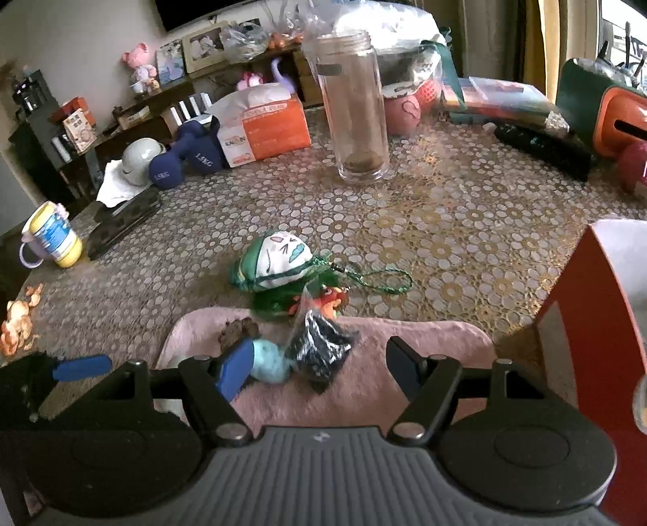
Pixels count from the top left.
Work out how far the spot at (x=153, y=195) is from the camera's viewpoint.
roughly 404 millimeters
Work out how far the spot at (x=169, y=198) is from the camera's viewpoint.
roughly 431 millimeters
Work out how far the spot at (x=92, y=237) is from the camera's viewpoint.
roughly 384 millimeters
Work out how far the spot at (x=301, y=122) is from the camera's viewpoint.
roughly 396 millimeters
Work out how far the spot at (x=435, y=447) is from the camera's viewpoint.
roughly 50 millimeters
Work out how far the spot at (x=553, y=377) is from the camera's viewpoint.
roughly 151 millimeters
